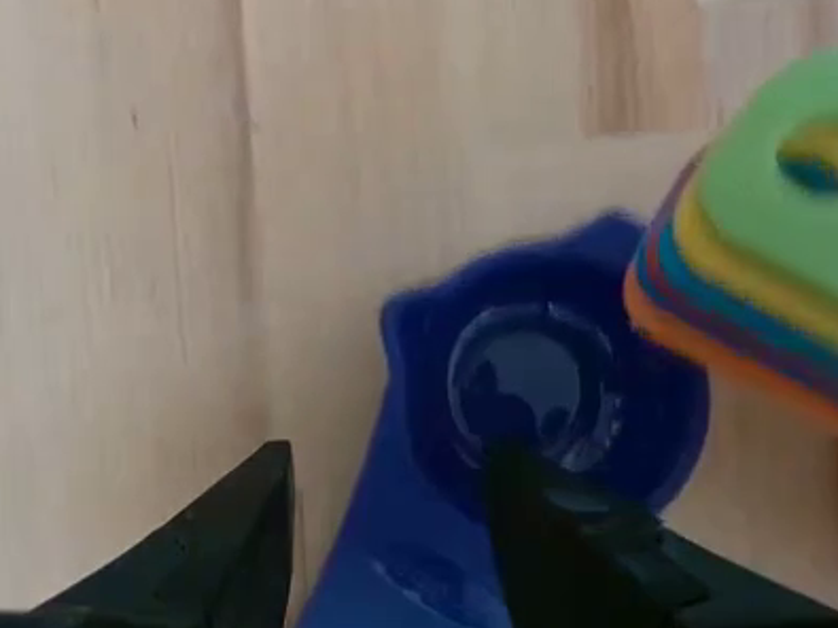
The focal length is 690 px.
Give the along-axis distance from the fingertip plane to the dark blue measuring cup at (522,363). -> 2 cm
Is the dark blue measuring cup at (522,363) located at the right of the gripper, in this picture? Return a boolean. -> true
